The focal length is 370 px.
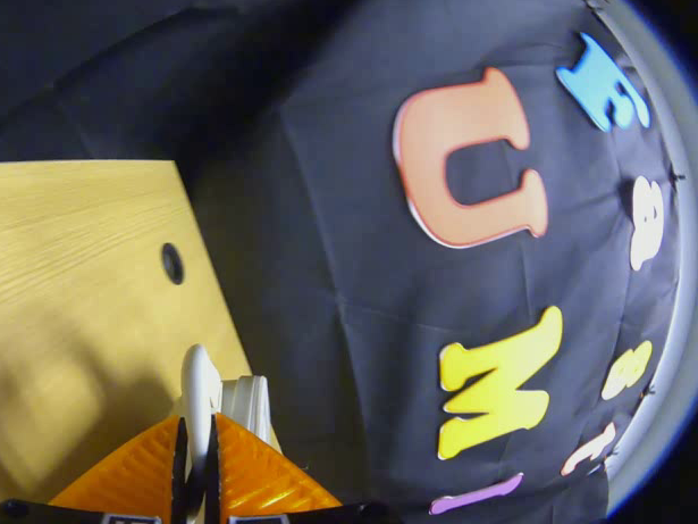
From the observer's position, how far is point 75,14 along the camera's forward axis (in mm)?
248

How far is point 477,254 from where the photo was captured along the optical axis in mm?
557

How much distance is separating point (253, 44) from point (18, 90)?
351 millimetres

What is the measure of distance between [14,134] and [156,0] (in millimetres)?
323

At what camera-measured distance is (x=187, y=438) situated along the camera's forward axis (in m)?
0.102

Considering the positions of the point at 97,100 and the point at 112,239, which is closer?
the point at 112,239

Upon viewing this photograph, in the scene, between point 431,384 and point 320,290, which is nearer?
point 320,290

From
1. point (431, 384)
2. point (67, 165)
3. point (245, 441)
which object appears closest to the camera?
point (245, 441)

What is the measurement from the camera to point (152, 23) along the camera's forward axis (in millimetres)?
335

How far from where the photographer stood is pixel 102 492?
0.059 m

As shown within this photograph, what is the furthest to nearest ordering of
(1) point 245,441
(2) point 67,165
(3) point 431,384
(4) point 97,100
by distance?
(3) point 431,384, (4) point 97,100, (2) point 67,165, (1) point 245,441

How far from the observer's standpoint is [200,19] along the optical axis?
0.368m

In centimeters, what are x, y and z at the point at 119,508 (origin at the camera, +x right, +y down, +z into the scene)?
(-4.6, 7.0, 5.5)

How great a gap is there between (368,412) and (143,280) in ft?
1.561

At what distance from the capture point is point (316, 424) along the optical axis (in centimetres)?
59.0

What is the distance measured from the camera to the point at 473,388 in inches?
24.65

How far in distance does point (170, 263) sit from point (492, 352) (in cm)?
56.7

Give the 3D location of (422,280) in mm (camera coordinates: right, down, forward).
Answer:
(115, 30, 546)

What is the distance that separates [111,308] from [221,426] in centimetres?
17.6

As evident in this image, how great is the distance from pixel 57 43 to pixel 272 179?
1.225ft

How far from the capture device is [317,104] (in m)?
0.440

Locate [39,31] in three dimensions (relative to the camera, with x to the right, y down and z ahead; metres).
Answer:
(-0.336, -0.348, 0.233)

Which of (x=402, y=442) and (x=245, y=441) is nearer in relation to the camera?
(x=245, y=441)
